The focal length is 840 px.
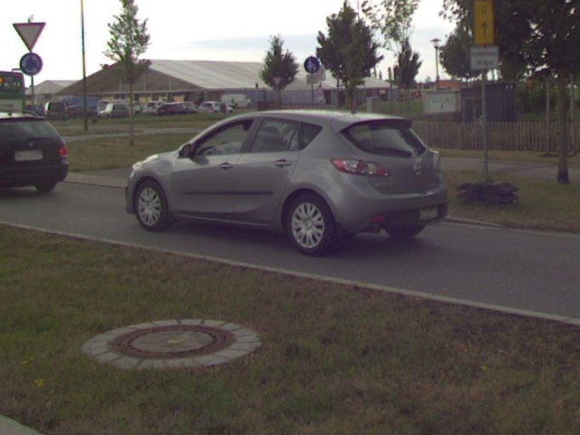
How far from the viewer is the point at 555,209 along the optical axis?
1161 centimetres

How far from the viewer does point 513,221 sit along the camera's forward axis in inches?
424

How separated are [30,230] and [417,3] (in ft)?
105

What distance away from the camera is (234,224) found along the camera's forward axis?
9358 mm

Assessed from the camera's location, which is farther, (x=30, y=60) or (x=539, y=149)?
(x=539, y=149)

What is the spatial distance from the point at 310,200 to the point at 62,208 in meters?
5.91

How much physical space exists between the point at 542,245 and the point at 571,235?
0.73m

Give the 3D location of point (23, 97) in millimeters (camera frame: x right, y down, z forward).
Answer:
(-11679, -5148, 37124)

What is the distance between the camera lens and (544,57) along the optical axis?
14.2 m

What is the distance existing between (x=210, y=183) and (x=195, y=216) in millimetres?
579

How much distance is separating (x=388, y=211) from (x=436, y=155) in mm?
921

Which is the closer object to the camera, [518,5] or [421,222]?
[421,222]

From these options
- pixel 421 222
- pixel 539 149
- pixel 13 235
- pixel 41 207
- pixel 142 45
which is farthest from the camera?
pixel 142 45

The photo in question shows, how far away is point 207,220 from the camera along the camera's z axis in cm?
964

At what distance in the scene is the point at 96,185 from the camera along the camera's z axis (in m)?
17.2

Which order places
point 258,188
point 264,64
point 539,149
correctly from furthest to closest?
point 264,64
point 539,149
point 258,188

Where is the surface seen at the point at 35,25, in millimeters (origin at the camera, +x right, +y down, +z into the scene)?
(-6497, -4770, 21429)

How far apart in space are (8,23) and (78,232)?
12.7 m

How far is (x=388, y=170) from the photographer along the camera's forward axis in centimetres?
820

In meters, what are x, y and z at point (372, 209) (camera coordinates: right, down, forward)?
(0.79, -0.08, 8.13)

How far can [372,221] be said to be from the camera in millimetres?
8147

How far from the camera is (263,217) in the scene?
900 cm

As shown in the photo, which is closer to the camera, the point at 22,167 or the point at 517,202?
the point at 517,202
